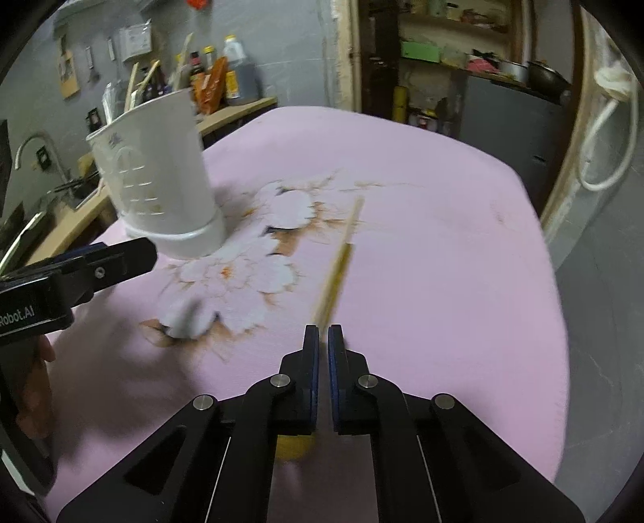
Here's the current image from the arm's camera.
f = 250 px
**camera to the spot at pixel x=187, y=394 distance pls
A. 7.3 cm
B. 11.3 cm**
B. 11.3 cm

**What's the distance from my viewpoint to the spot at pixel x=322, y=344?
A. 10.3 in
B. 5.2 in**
B. 5.2 in

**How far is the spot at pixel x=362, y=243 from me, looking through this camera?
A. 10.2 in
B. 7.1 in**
B. 7.1 in

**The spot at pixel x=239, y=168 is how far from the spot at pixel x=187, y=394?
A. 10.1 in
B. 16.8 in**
A. 10.1 in

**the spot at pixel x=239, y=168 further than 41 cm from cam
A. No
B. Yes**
A. No

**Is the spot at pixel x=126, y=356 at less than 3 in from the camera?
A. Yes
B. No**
B. No

